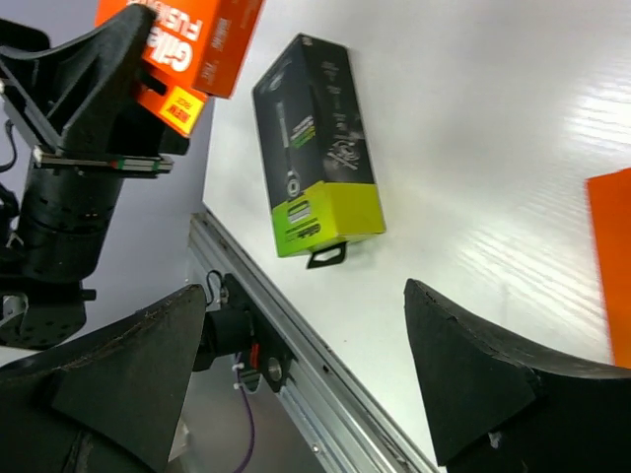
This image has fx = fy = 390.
claw tip to the black-and-lime-green razor box near column 322, row 194 distance (inches) = 6.8
tool tip to the orange cardboard Gillette razor box near column 198, row 39 (inches) = 4.7
